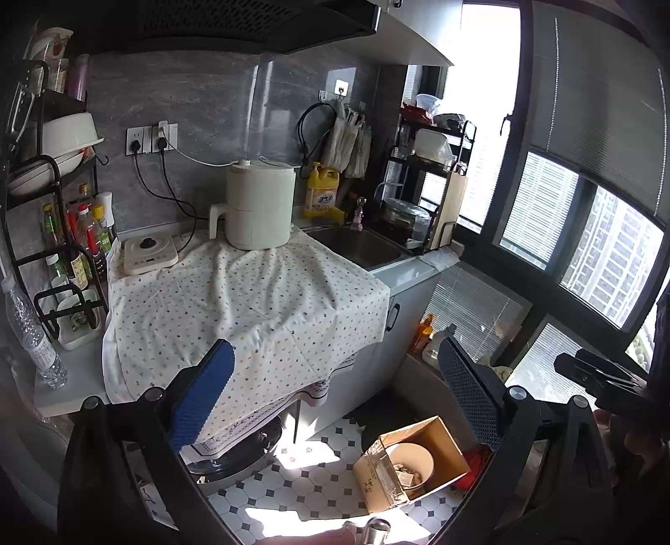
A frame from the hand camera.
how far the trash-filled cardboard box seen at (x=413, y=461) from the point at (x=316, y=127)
Around 59 inches.

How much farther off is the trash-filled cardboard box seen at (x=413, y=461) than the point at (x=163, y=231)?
Around 6 inches.

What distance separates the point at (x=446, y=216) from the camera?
Around 35 inches.

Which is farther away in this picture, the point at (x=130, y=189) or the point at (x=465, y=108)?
The point at (x=465, y=108).

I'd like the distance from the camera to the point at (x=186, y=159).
Around 27 inches.

